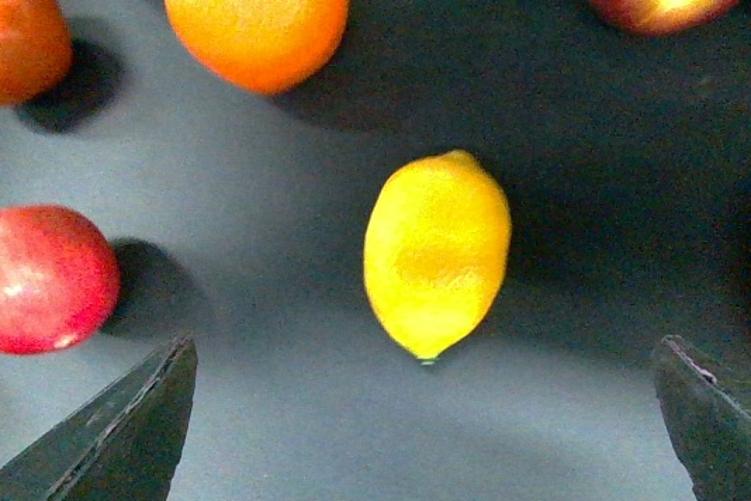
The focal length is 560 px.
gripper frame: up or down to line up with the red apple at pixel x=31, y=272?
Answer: Down.
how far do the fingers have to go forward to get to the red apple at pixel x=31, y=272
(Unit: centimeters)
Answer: About 14.8 centimeters.
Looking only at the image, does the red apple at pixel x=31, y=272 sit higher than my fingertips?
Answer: Yes.
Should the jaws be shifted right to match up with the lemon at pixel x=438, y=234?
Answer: Yes.
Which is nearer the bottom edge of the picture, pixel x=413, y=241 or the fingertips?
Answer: The fingertips.
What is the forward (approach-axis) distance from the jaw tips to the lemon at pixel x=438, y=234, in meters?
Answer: About 0.126 meters.
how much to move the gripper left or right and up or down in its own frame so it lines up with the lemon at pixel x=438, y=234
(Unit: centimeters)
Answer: 1.8 centimeters right; 4.9 centimeters down.
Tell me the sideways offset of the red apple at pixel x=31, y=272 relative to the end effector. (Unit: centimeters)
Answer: 17.6 centimeters left.
